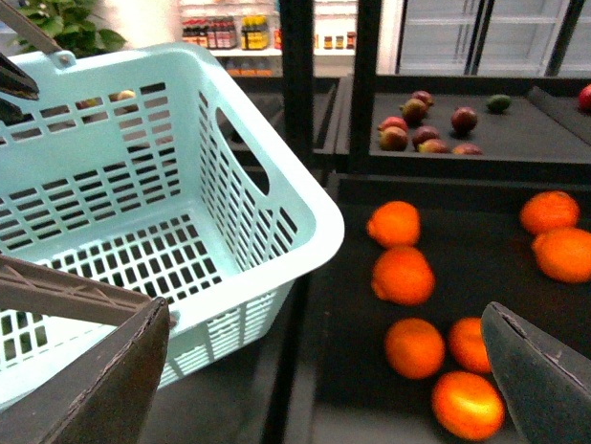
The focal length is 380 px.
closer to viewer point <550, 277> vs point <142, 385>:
point <142, 385>
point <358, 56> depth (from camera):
0.634 metres
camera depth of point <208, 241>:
0.450 metres
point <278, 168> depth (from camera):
0.274 metres
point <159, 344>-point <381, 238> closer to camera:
point <159, 344>
